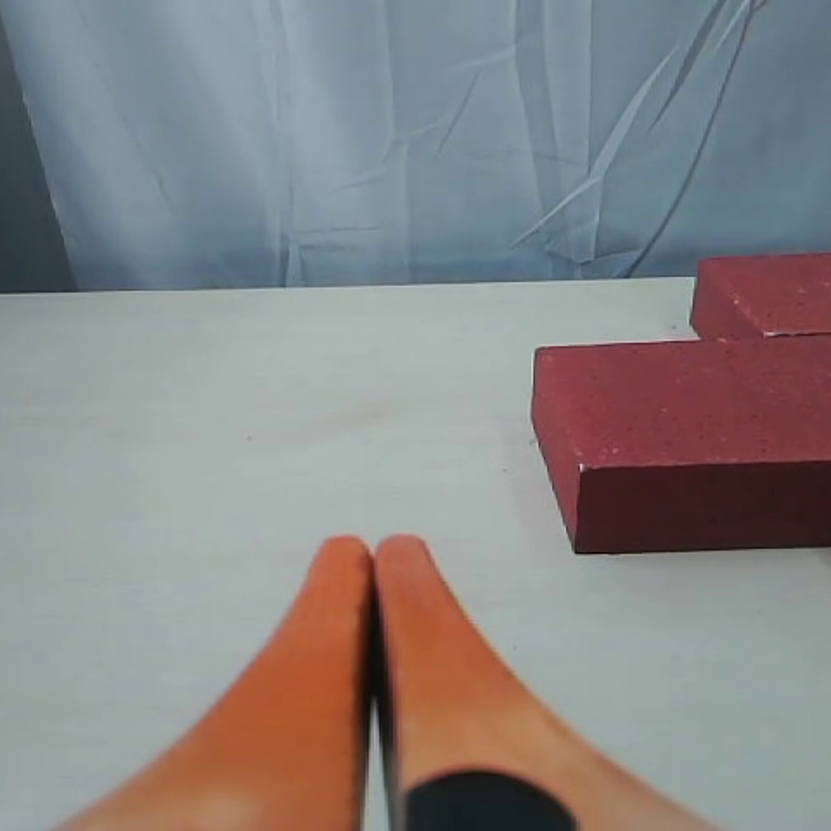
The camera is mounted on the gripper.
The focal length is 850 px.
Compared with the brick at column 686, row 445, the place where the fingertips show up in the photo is lower.
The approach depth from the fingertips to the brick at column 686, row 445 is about 25.2cm.
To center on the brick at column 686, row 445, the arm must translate right.
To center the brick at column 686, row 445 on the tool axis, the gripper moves 14.5cm to the right and 9.4cm down.
